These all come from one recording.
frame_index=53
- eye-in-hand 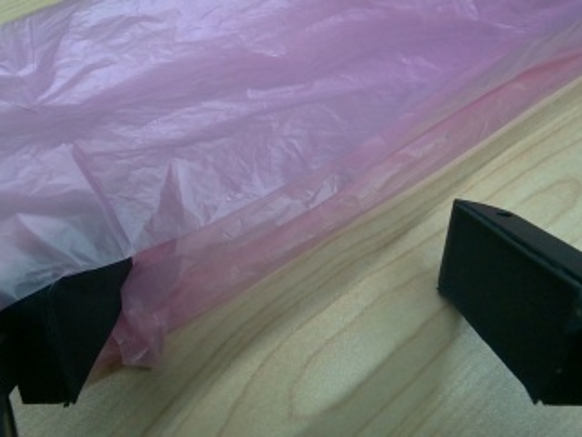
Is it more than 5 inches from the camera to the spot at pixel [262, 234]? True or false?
False.
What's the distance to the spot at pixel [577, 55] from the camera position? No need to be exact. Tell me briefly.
About 6 inches from the camera.
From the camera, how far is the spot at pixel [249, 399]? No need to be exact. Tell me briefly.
Around 3 inches.
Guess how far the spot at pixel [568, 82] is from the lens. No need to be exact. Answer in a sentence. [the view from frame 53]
That's 5 inches.
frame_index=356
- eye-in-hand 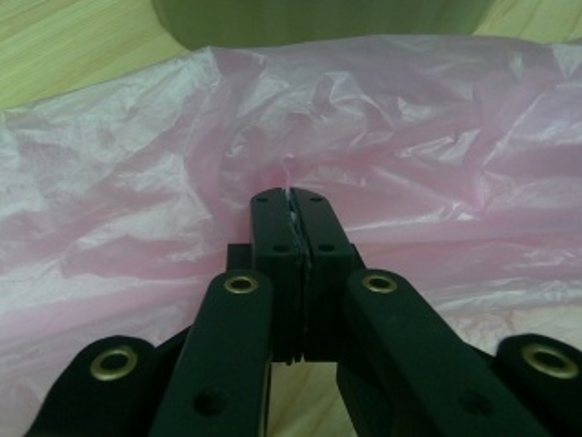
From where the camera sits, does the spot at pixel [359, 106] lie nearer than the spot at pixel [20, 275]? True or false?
False.
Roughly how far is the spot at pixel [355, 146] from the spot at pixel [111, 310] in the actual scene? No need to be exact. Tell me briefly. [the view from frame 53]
approx 3 inches
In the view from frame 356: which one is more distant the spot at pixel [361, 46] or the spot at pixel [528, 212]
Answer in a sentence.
The farther one is the spot at pixel [361, 46].
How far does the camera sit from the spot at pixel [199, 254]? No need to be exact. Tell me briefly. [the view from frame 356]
Looks like 4 inches.
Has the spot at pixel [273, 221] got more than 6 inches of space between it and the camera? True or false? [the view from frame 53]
False.
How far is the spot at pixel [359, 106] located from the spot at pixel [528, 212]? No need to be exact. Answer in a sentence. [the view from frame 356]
I'd say 2 inches.
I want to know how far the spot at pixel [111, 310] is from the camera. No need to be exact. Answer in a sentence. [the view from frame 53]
It's about 3 inches away.
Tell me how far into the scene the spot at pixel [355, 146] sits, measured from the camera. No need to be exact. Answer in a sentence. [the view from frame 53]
It's 5 inches away.
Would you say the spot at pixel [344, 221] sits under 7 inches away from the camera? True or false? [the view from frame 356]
True.
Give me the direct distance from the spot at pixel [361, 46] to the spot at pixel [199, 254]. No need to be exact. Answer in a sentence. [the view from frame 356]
The distance is about 3 inches.
